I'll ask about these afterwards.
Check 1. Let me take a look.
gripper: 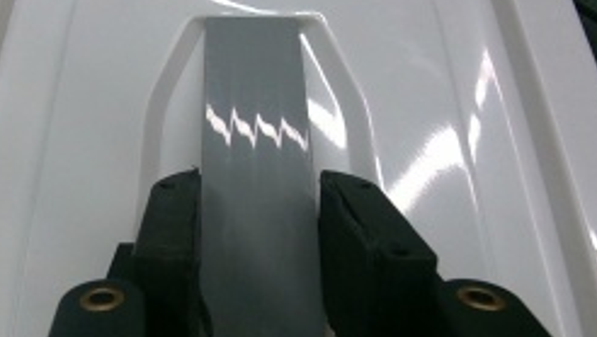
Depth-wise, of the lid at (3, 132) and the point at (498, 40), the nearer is the lid at (3, 132).
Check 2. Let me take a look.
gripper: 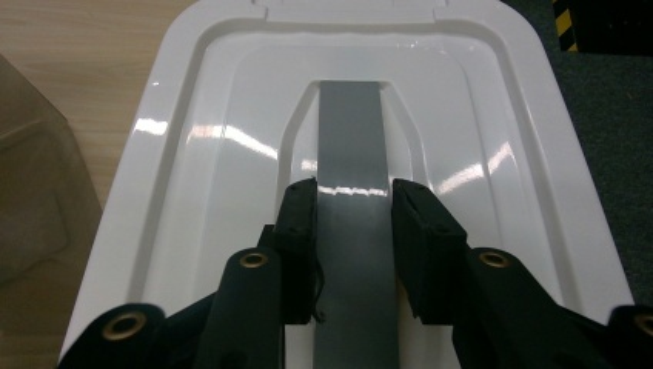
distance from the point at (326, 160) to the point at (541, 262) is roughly 0.085 m
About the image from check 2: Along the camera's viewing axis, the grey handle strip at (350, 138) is 0.133 m out.
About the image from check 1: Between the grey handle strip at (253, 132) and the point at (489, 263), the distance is 0.069 m.
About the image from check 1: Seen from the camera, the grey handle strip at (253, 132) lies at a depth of 0.127 m.
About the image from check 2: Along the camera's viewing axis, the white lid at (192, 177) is 0.157 m out.
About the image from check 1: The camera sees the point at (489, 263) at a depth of 0.142 m.
